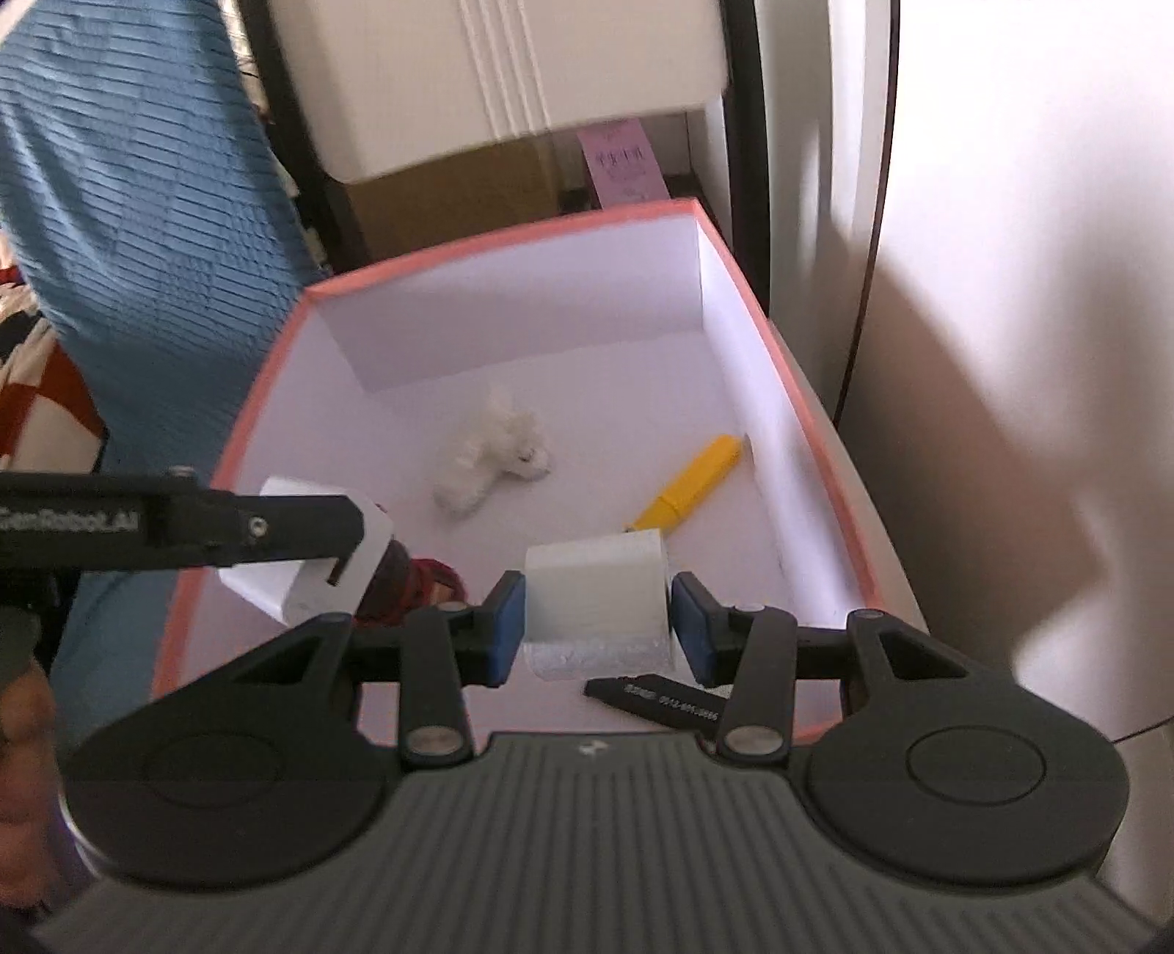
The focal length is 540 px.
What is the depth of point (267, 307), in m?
0.38
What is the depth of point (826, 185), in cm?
42.3
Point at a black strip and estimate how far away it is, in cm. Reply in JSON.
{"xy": [660, 700], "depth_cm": 23.9}
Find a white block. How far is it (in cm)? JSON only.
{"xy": [599, 599], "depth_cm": 12.9}
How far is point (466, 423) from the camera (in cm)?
38.4
